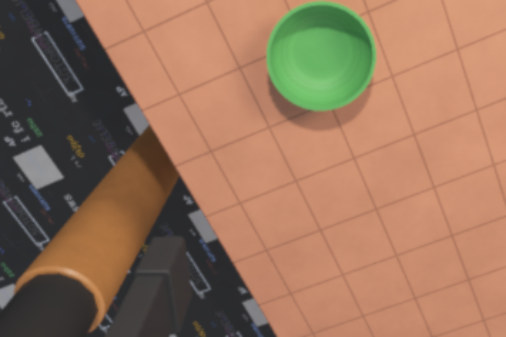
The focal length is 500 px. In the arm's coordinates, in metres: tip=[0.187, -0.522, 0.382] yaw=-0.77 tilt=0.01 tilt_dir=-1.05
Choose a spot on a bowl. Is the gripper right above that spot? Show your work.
Bowl: pixel (321, 56)
Where the gripper would land: (322, 47)
Error right in the picture ≈ -0.002 m
Error up in the picture ≈ -0.008 m
Picture right, in the arm's axes = (cos(yaw), sin(yaw)) = (cos(-0.77), sin(-0.77)) = (0.718, -0.696)
Picture up, in the arm's axes = (-sin(yaw), cos(yaw)) = (0.696, 0.718)
Move = error right × picture right + error up × picture up = -0.002 × (0.718, -0.696) + (-0.008) × (0.696, 0.718) = (-0.007, -0.004) m
Target = tip + move = (0.187, -0.522) + (-0.007, -0.004) = (0.180, -0.526) m
Length of the move = √((-0.007)² + (-0.004)²) = 0.008 m
Lined up (within 0.02 m)? 0.008 < 0.02, so yes
